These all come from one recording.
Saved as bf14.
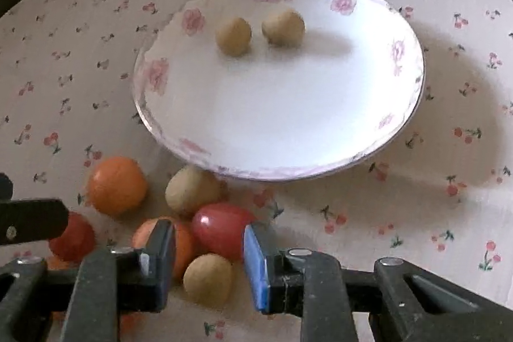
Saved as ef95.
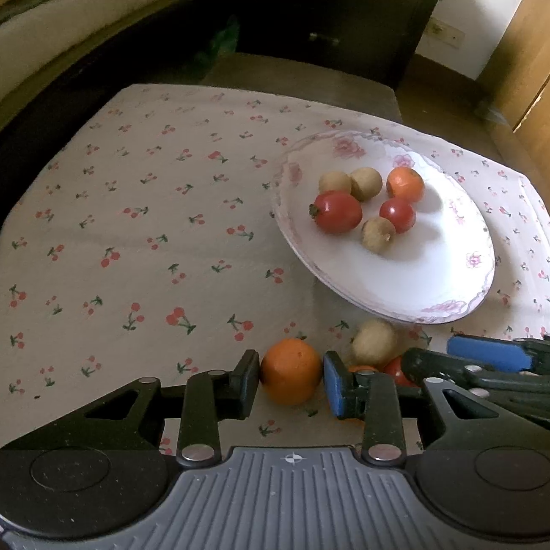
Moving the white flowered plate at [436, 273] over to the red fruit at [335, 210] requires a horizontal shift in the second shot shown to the left.
